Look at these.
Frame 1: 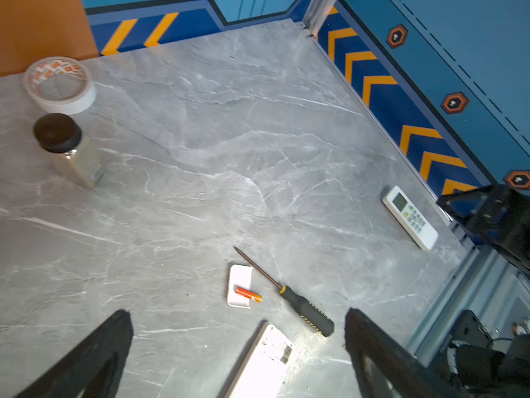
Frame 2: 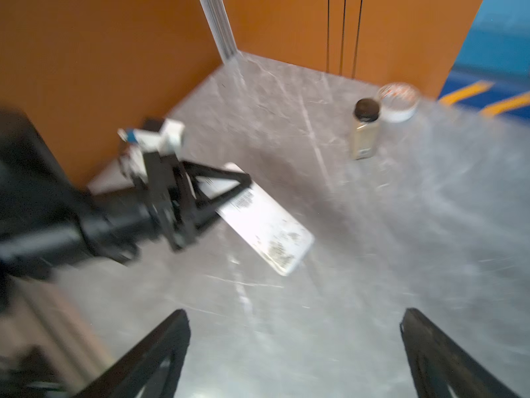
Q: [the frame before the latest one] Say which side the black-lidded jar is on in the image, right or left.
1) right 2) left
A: 2) left
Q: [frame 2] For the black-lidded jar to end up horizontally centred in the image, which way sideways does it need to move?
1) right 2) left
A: 2) left
